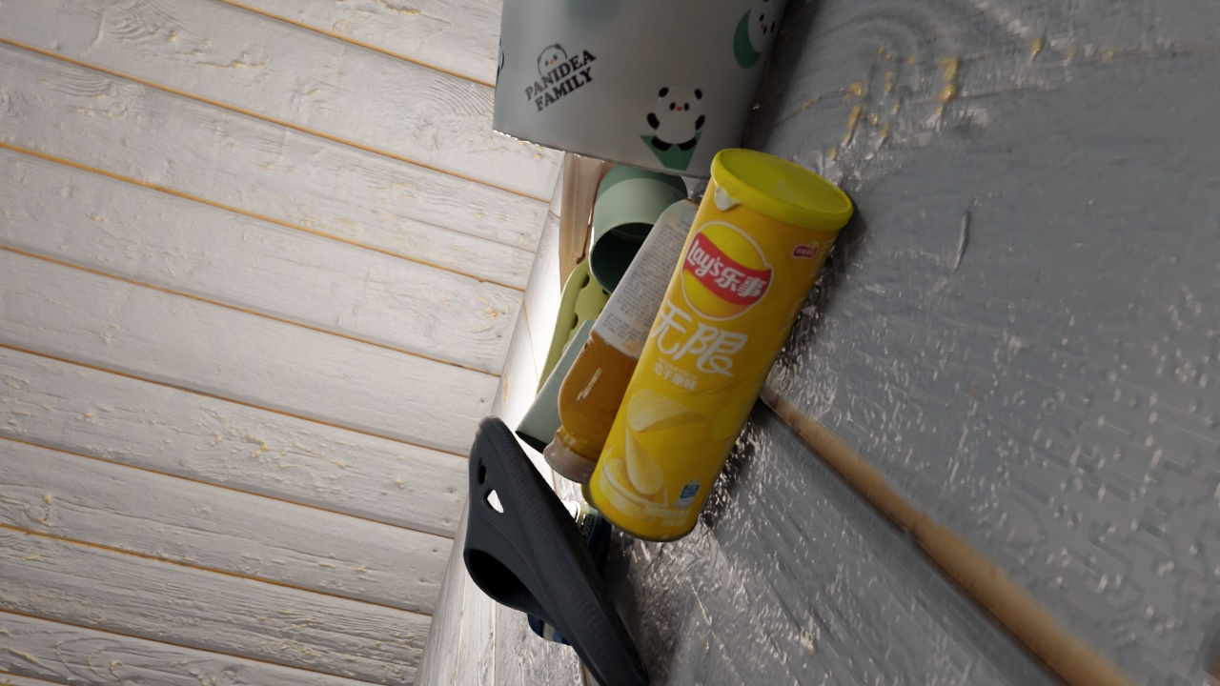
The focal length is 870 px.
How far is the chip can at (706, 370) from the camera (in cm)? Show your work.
Opposite edges: (795, 164), (614, 526)
True span across the line of sight ~ 21.7 cm
Span in the image = sqrt((795 - 614)**2 + (526 - 164)**2) = 405 px
Distance = focal length * true span / span in the image = 870 * 21.7 / 405 = 46.6 cm
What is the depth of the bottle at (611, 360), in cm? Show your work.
Opposite edges: (675, 203), (564, 477)
True span across the line of sight ~ 18.7 cm
Span in the image = sqrt((675 - 564)**2 + (477 - 203)**2) = 296 px
Distance = focal length * true span / span in the image = 870 * 18.7 / 296 = 55.0 cm
